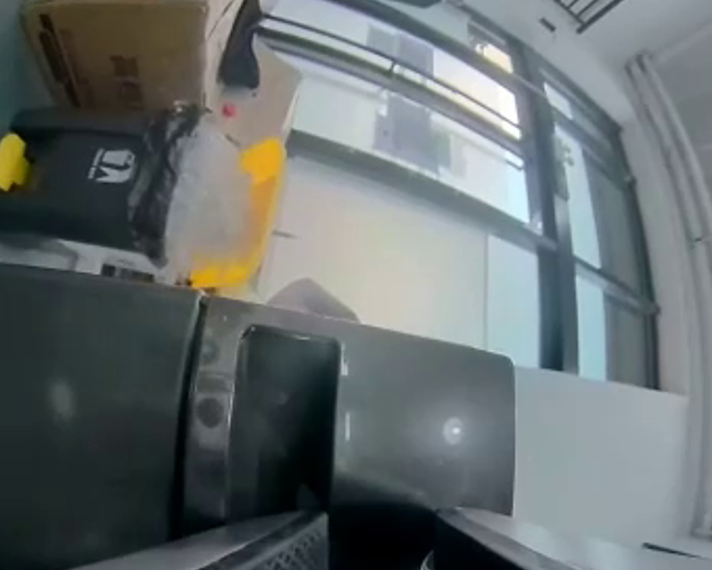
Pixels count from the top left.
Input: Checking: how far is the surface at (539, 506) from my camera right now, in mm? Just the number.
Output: 1158
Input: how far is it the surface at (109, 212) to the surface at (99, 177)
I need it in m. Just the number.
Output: 0.096
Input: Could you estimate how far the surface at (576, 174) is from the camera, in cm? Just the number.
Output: 266.0
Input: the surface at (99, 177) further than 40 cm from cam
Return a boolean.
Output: True
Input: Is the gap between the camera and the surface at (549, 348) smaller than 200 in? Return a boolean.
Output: True
